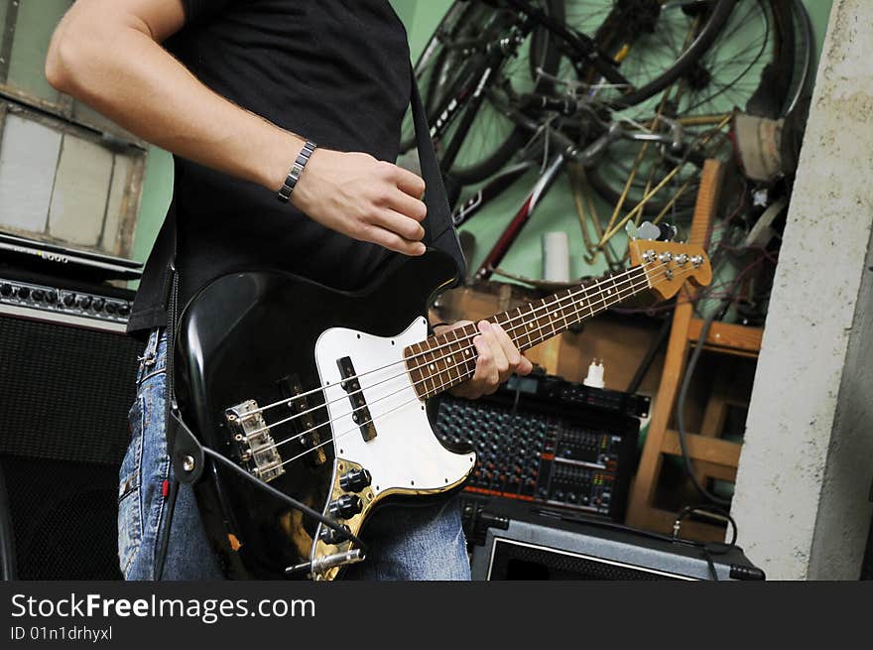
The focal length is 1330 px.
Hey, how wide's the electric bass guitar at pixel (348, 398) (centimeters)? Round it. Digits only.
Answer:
33
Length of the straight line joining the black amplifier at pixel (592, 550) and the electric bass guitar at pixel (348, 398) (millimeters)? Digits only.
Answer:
734
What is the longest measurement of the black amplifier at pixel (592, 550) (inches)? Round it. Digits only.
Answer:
20
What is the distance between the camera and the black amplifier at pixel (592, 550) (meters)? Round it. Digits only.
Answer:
2.33
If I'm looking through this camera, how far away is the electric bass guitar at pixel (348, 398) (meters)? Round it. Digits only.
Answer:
1.79
